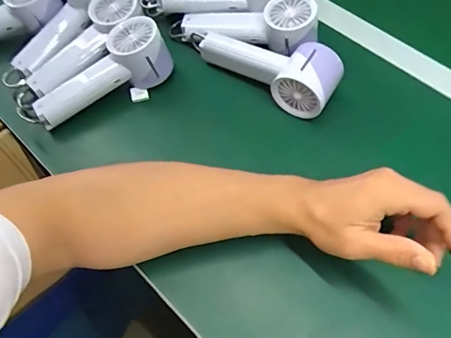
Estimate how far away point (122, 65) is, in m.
0.488
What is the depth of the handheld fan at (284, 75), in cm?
50.6
